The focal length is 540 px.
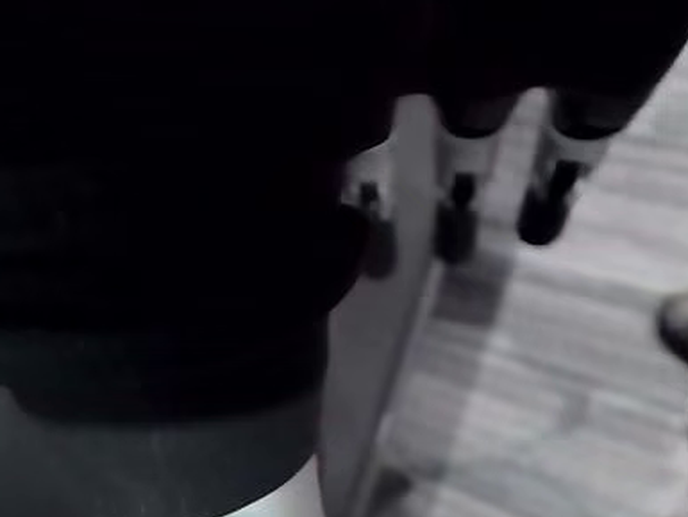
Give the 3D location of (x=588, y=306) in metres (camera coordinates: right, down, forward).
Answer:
(0.252, 0.049, 0.534)

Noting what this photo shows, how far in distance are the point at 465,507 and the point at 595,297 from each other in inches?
10.41

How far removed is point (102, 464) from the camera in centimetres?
6.1

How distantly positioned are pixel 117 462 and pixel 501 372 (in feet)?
1.797

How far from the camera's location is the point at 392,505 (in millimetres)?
595

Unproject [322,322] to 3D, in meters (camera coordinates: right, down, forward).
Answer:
(-0.002, 0.008, 0.067)

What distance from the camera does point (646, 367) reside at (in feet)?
1.640

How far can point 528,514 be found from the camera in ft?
1.729

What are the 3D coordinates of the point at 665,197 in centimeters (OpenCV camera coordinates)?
(31.9, -6.1, 51.8)

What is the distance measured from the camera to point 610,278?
20.82 inches

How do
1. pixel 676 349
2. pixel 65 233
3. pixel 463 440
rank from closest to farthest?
pixel 65 233 < pixel 676 349 < pixel 463 440

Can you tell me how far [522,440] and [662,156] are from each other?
32.2cm

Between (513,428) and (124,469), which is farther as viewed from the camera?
(513,428)

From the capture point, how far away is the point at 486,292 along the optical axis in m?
0.583

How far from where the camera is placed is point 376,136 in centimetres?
6.4

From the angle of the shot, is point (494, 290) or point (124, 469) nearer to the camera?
point (124, 469)

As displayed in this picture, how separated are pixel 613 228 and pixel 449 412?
0.262 metres

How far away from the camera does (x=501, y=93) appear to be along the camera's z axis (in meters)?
0.091

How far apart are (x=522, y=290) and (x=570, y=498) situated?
220 mm

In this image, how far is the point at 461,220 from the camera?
7.09 inches

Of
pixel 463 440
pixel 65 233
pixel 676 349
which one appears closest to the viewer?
pixel 65 233

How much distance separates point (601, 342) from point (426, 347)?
0.616ft

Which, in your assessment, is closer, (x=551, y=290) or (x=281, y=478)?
(x=281, y=478)
